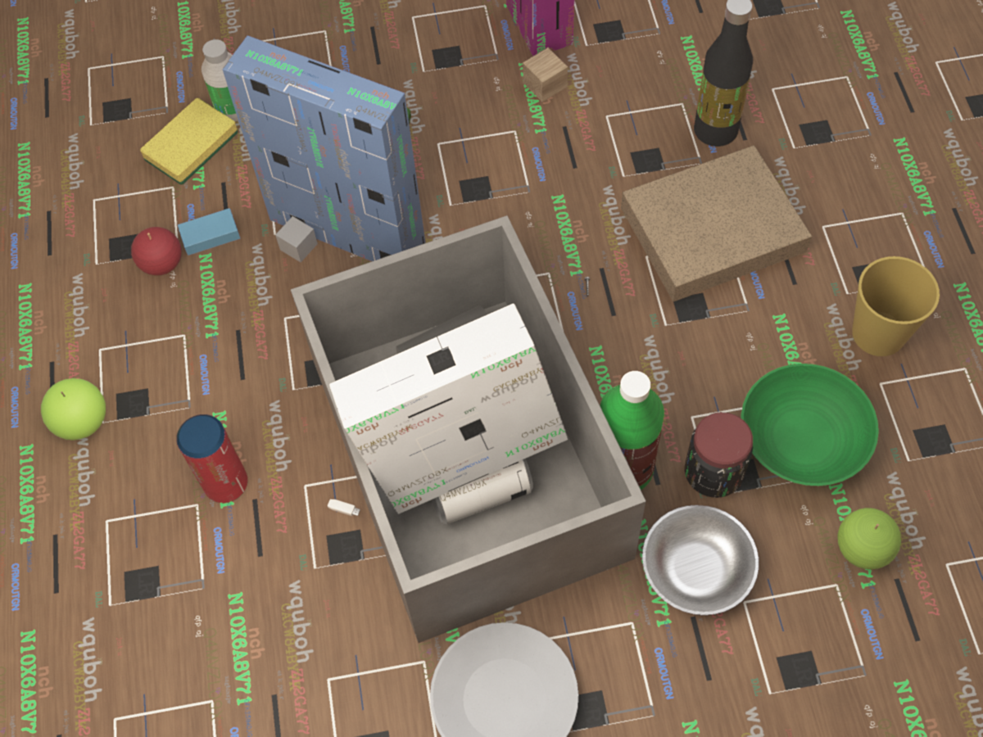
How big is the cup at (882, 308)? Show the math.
Actual size ≈ 11.7 cm
Edges: (855, 340), (921, 264)
Size in the image = √((921 - 855)² + (340 - 264)²) = 101 px
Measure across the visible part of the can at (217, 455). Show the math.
Actual size ≈ 5.1 cm
Edges: (191, 469), (233, 448)
Size in the image = √((233 - 191)² + (469 - 448)²) = 47 px
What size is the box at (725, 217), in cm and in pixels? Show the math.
Actual size ≈ 19.4 cm
Edges: (643, 248), (785, 195)
Size in the image = √((785 - 643)² + (248 - 195)²) = 152 px
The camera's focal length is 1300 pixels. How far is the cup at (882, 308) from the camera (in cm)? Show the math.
Distance = focal length × actual size / size in the image = 1300 × 11.7 / 101 = 150.6 cm
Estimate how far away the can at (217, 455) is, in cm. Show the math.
Distance = focal length × actual size / size in the image = 1300 × 5.1 / 47 = 141.1 cm
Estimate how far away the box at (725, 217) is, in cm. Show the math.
Distance = focal length × actual size / size in the image = 1300 × 19.4 / 152 = 165.9 cm
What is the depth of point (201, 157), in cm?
173.2
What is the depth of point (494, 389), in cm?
130.7
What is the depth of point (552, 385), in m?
1.518
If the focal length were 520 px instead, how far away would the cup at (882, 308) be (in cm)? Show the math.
Distance = focal length × actual size / size in the image = 520 × 11.7 / 101 = 60.2 cm
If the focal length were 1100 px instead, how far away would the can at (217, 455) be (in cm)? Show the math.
Distance = focal length × actual size / size in the image = 1100 × 5.1 / 47 = 119.4 cm
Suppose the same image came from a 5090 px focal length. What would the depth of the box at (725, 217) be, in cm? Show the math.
Distance = focal length × actual size / size in the image = 5090 × 19.4 / 152 = 649.6 cm
